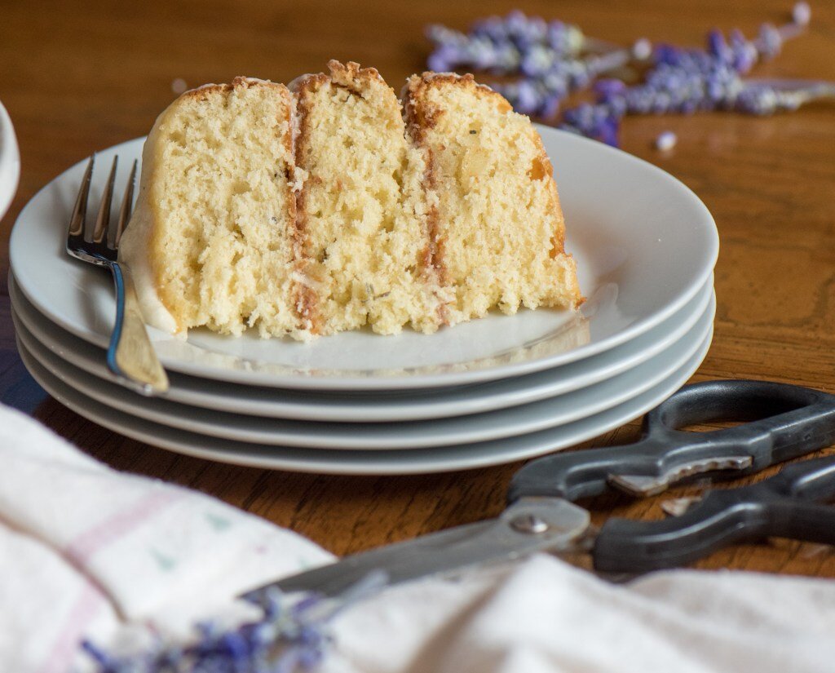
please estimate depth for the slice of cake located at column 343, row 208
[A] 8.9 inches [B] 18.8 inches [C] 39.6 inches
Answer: B
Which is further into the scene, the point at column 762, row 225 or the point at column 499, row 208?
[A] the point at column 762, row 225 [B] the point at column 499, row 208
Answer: A
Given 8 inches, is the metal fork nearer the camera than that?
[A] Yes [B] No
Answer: B
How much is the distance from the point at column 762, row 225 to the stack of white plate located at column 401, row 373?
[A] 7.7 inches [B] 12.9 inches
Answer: A
